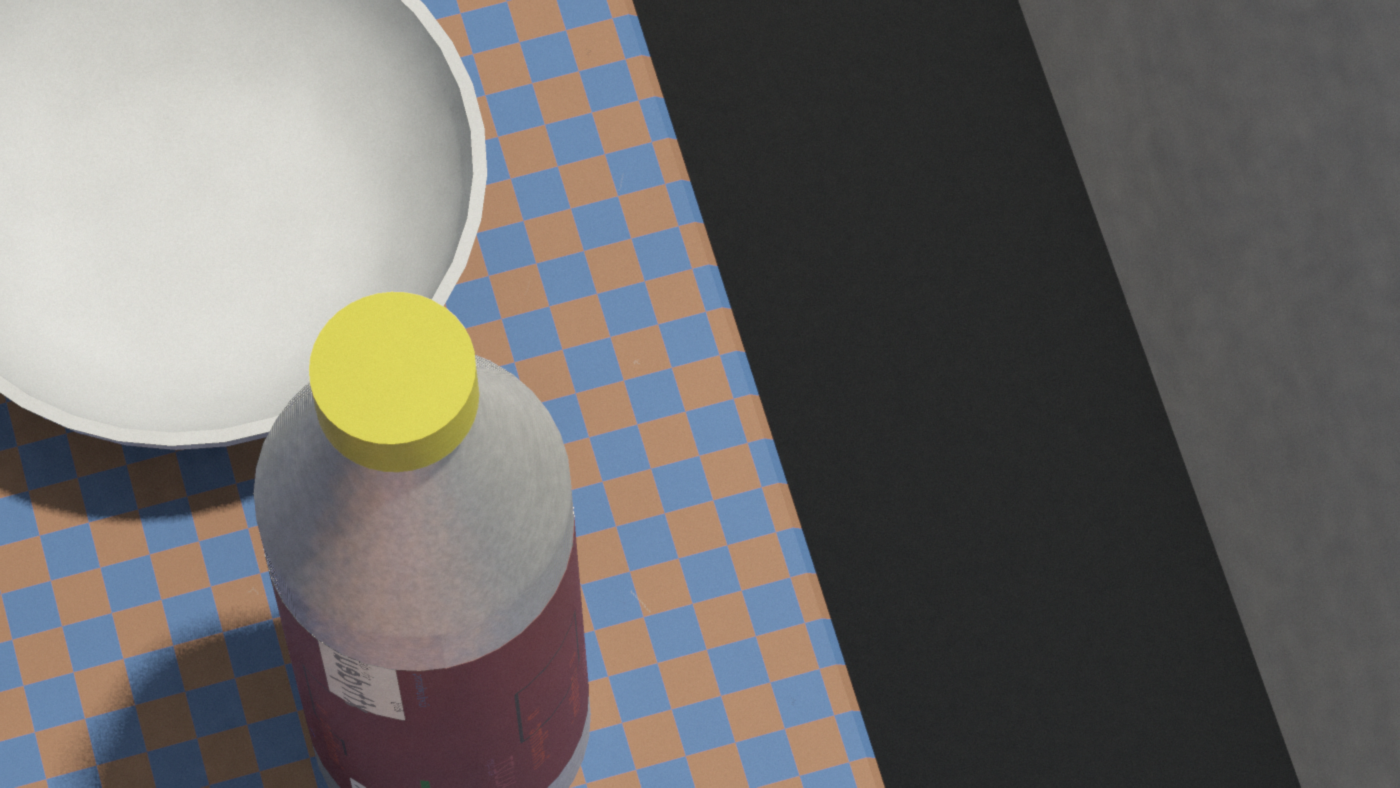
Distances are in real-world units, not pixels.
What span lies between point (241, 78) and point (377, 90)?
3.4 centimetres

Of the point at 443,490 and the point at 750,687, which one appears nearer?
the point at 443,490

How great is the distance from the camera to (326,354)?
0.833 m

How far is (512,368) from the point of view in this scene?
3.392 ft

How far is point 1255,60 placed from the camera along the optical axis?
1419mm

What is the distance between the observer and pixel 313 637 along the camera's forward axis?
0.891m

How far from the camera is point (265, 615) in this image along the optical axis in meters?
1.010

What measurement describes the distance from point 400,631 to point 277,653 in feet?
0.466

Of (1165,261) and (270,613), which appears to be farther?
(1165,261)

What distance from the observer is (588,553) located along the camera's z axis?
101.6cm

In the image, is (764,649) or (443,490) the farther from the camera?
(764,649)

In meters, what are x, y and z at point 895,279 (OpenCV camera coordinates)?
(0.072, -0.042, 1.709)

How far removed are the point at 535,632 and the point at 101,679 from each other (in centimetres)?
14.6

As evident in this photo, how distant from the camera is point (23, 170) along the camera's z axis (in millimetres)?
1043

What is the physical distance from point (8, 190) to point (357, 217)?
0.078 metres

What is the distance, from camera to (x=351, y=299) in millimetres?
1035

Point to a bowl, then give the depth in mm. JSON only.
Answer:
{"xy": [217, 200], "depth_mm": 1047}

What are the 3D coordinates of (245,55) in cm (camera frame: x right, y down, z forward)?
(-10.3, -7.7, 105.4)
